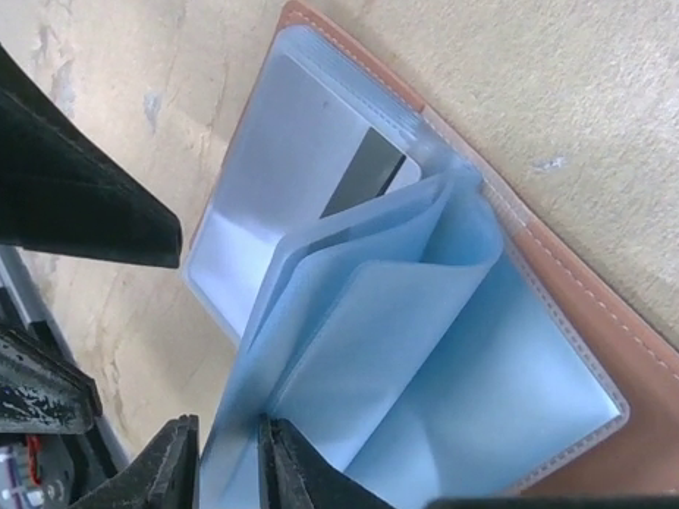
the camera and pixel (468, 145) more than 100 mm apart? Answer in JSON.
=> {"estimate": true}
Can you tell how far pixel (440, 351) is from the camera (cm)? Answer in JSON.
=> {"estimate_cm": 16.5}
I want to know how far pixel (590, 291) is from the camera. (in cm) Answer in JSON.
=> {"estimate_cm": 14.2}
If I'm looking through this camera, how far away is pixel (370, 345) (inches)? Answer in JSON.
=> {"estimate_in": 5.5}
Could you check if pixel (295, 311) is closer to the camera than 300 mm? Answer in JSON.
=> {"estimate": true}
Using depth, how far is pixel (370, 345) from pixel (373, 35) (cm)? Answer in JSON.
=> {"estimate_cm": 9.0}
